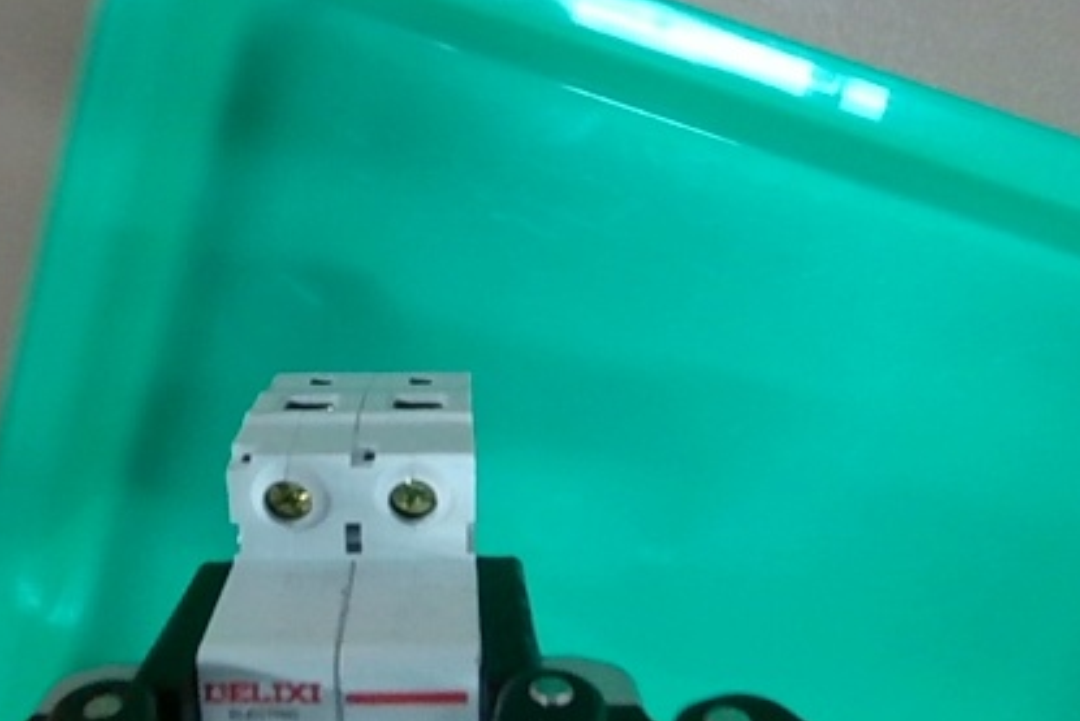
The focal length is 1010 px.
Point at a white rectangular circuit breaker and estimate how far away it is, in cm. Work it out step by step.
Position in the image: (339, 659)
Endpoints: (214, 619), (477, 619)
Apparent span = 477 − 214 = 263 px
Physical span ≈ 3.5 cm
Depth = focal length × physical span / apparent span = 1010 × 3.5 / 263 = 13.4 cm
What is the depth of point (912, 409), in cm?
25.0
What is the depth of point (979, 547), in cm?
25.7
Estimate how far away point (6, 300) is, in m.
0.26
